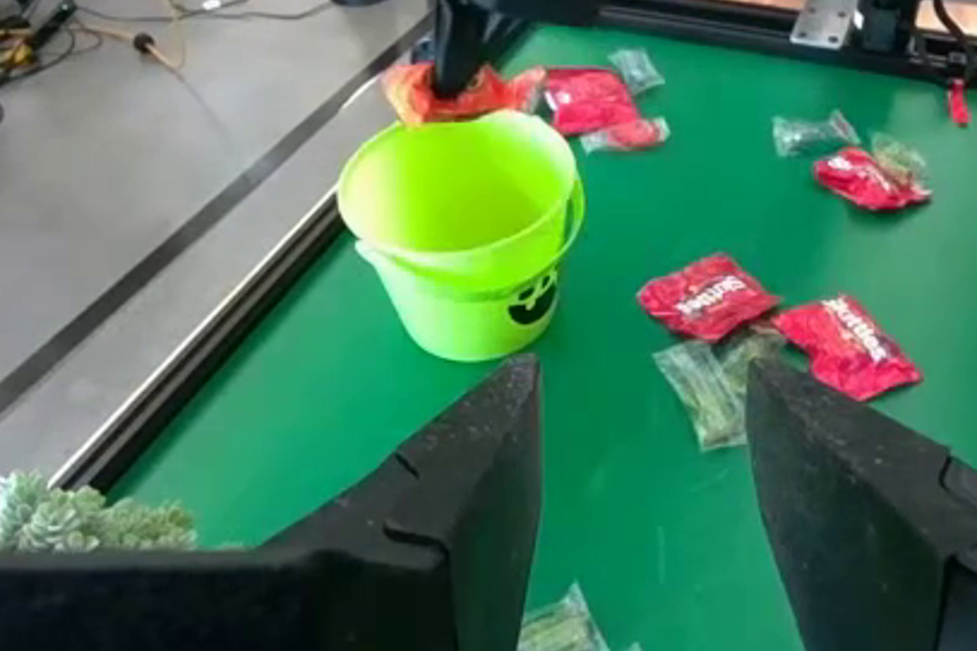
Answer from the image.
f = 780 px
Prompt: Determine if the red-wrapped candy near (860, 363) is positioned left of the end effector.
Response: no

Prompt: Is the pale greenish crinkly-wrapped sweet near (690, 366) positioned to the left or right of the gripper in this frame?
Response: right

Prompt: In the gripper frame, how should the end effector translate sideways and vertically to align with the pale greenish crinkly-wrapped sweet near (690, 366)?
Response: 6.2 centimeters right; 18.3 centimeters down

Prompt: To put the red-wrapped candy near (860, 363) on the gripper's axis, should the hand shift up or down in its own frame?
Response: down

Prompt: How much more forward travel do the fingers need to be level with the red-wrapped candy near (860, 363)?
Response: 34.7 centimeters

